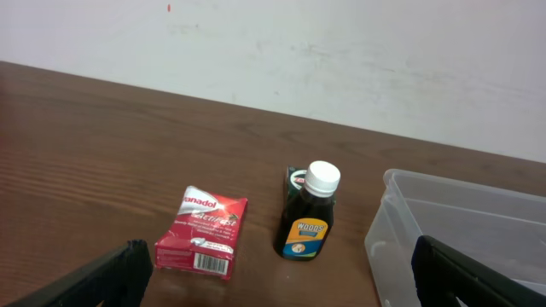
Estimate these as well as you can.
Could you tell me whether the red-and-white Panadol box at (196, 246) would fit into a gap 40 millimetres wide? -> No
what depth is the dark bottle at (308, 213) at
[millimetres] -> 258 millimetres, roughly.
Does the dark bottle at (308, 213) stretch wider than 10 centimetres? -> No
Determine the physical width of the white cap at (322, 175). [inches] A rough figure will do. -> The white cap at (322, 175): about 1 inch.
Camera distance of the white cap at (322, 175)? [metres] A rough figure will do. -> That's 0.25 metres.
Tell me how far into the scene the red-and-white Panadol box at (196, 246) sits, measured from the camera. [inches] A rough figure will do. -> About 10 inches from the camera.
